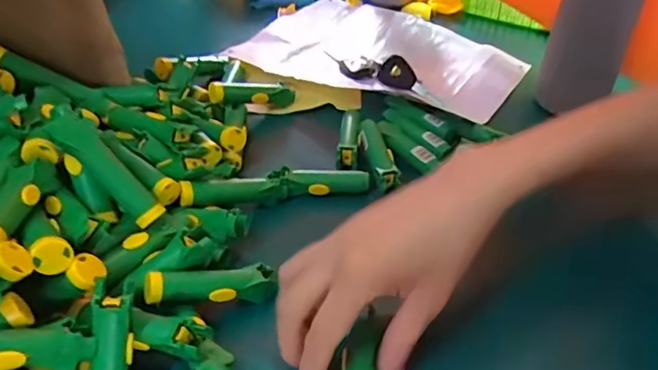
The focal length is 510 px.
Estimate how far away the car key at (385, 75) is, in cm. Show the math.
Edge pixels: (325, 51), (441, 104)
Actual size ≈ 13.5 cm
Size in the image = sqrt((441 - 325)^2 + (104 - 51)^2) = 128 px
Depth = focal length * actual size / size in the image = 510 * 13.5 / 128 = 53.8 cm
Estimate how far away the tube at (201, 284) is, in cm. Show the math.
Edge pixels: (143, 286), (276, 281)
Actual size ≈ 8.5 cm
Size in the image = sqrt((276 - 143)^2 + (286 - 281)^2) = 133 px
Depth = focal length * actual size / size in the image = 510 * 8.5 / 133 = 32.6 cm
